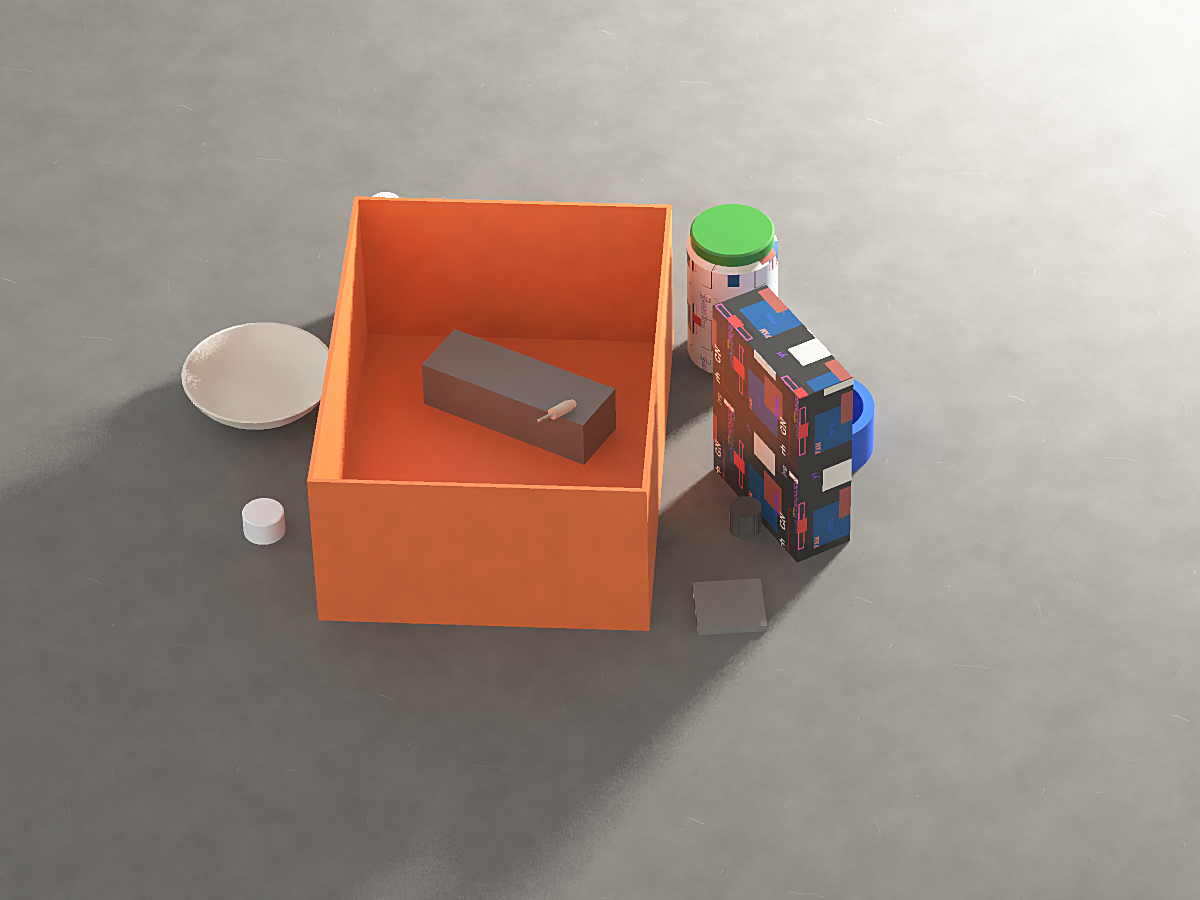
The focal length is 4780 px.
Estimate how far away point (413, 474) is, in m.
4.469
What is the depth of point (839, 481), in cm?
433.5
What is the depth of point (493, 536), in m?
4.246
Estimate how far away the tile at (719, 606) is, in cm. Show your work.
Real span: about 6.2 cm
Edges: (695, 608), (763, 604)
Span in the image = sqrt((763 - 695)^2 + (608 - 604)^2) = 68 px
Distance = focal length * real span / span in the image = 4780 * 6.2 / 68 = 435.8 cm
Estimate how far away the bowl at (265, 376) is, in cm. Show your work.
Real span: about 13.3 cm
Edges: (184, 363), (322, 386)
Span in the image = sqrt((322 - 184)^2 + (386 - 363)^2) = 140 px
Distance = focal length * real span / span in the image = 4780 * 13.3 / 140 = 454.1 cm
